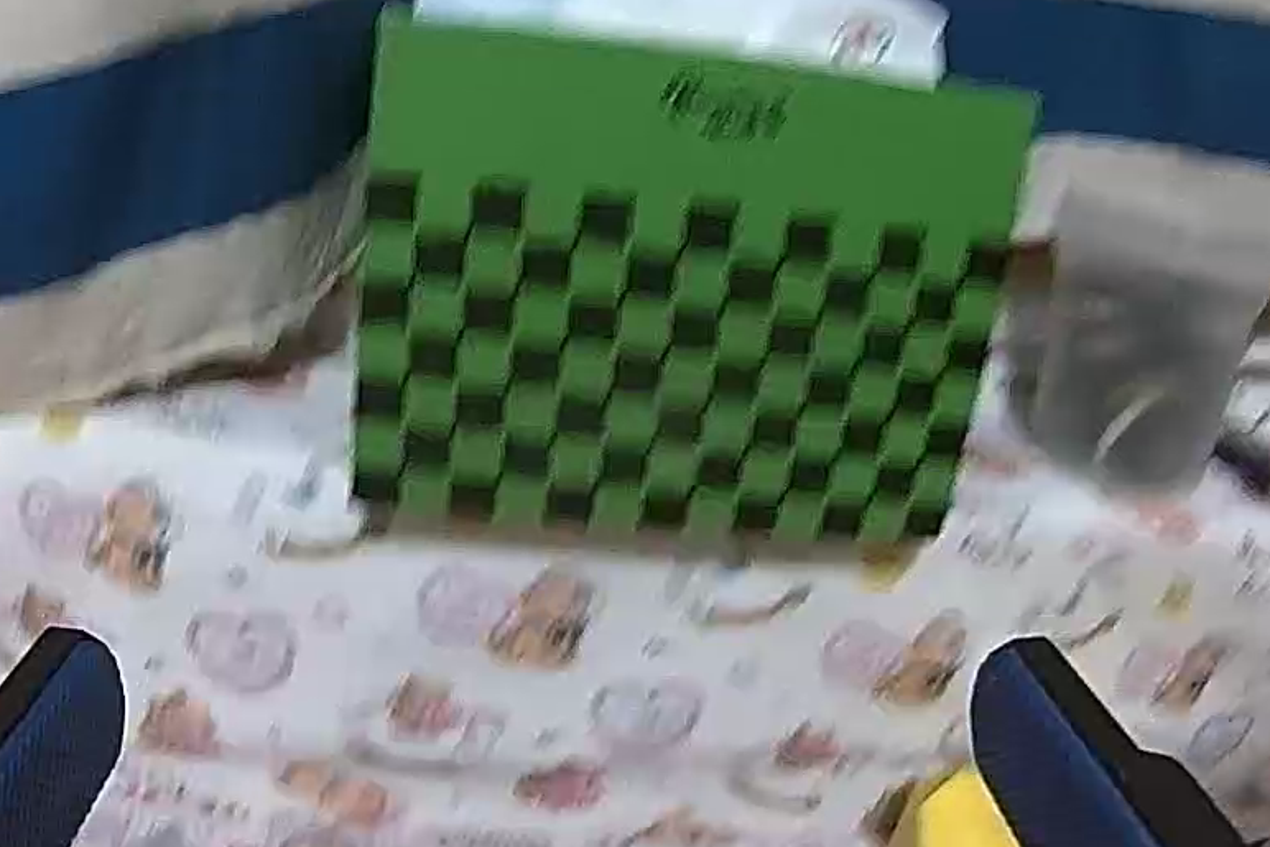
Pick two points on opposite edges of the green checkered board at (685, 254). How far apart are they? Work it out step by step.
Real span ≈ 12.7 cm
Opposite edges: (652, 530), (709, 58)
Span in the image = sqrt((709 - 652)^2 + (530 - 58)^2) = 475 px
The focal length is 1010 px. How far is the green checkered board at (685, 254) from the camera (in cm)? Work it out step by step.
Distance from the camera = focal length * real span / span in the image = 1010 * 12.7 / 475 = 27.0 cm
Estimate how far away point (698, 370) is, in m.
0.260
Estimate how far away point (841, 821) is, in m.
0.335
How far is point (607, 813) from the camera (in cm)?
33.2
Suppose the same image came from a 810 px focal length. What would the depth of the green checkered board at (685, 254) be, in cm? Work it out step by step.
Distance from the camera = focal length * real span / span in the image = 810 * 12.7 / 475 = 21.7 cm
